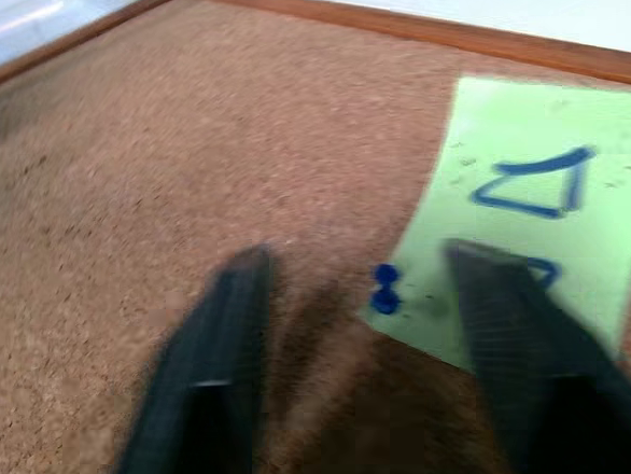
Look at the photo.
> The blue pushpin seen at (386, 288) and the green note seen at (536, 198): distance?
Straight line: 2.0 inches.
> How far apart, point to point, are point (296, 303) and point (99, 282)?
The distance is about 2.3 inches.
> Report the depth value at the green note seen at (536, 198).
Approximately 4.6 inches.
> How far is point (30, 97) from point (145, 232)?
My estimate is 5.4 inches.
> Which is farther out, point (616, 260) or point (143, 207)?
Point (143, 207), it's more distant.
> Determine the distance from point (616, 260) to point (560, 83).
Roughly 3.2 inches.
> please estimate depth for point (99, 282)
4.8 inches from the camera.
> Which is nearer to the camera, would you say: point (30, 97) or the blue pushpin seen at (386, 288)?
the blue pushpin seen at (386, 288)
